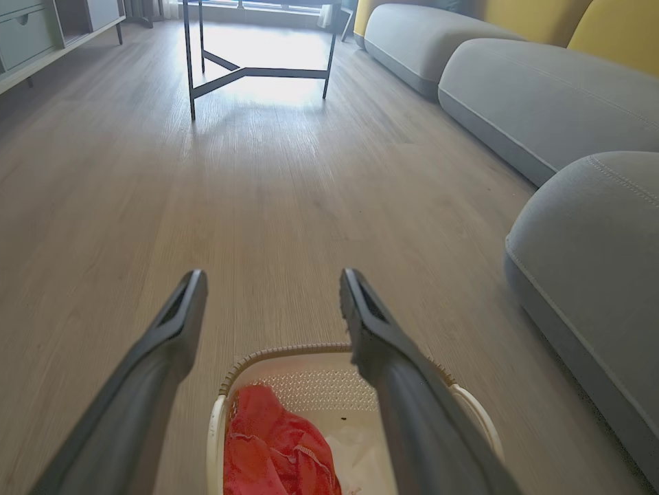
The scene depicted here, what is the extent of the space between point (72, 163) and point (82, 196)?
0.685 feet

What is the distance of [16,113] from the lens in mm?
1122

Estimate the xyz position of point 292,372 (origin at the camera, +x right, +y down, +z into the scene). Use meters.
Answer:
(-0.051, 0.167, 0.451)

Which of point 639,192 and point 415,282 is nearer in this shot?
point 639,192

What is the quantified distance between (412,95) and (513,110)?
2.414 feet

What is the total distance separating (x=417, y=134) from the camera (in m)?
1.458

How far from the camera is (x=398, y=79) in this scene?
2060mm

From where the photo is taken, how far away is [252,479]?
1.154ft

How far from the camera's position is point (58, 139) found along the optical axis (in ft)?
3.355

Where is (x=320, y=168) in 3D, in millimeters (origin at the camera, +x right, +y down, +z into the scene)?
(-32, -265, 1126)

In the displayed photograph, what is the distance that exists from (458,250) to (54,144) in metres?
1.300

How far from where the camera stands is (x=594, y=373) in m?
0.578

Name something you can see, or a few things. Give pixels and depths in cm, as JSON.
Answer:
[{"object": "floor", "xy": [259, 89], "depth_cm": 162.2}]

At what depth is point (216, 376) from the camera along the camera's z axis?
1.779ft

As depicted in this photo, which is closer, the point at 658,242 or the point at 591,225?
the point at 658,242

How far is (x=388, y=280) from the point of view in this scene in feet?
2.566

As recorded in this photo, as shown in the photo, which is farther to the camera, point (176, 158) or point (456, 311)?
point (176, 158)

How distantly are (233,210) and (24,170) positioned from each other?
0.662m
